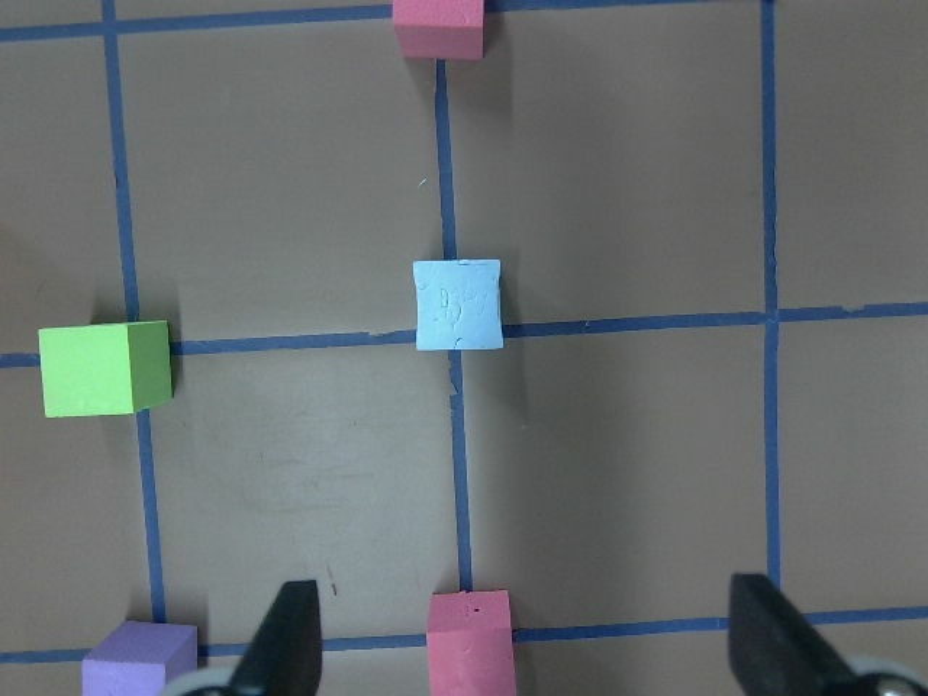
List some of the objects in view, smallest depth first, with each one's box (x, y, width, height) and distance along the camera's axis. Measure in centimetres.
1. pink cube: [393, 0, 91, 59]; 44.8 cm
2. light blue cube: [413, 260, 90, 91]; 44.9 cm
3. green cube: [39, 320, 134, 98]; 45.0 cm
4. pink cube: [426, 590, 90, 106]; 46.5 cm
5. purple cube: [83, 621, 114, 75]; 47.8 cm

